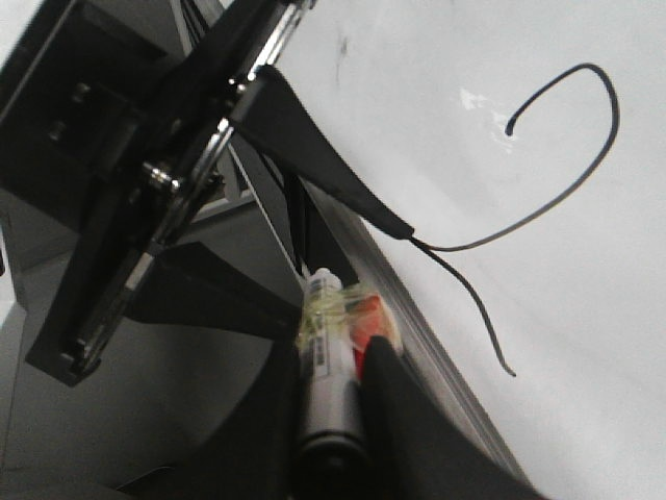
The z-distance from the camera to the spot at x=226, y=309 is 16 centimeters.
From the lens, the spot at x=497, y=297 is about 23 centimeters away.
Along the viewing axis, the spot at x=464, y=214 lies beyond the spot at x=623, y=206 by 5 centimeters.
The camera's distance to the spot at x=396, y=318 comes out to 27 centimeters.
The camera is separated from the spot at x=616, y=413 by 20 centimeters.
